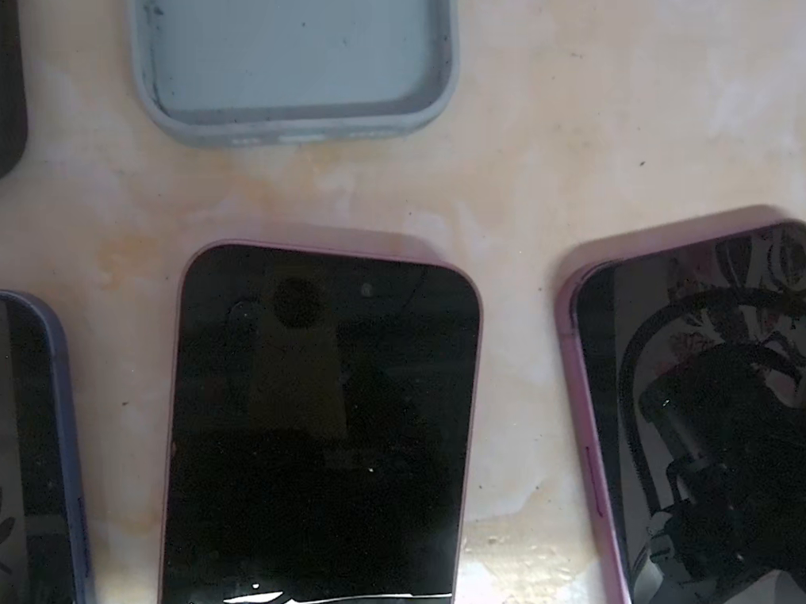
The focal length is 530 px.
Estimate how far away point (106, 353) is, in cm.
12.9
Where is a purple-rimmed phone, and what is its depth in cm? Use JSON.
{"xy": [734, 504], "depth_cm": 13.9}
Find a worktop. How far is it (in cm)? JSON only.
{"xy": [719, 102], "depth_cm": 13.9}
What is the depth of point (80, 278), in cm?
12.8
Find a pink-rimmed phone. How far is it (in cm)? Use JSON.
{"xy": [318, 522], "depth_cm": 12.8}
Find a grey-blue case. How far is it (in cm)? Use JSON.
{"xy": [288, 19], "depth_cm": 12.8}
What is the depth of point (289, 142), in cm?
13.0
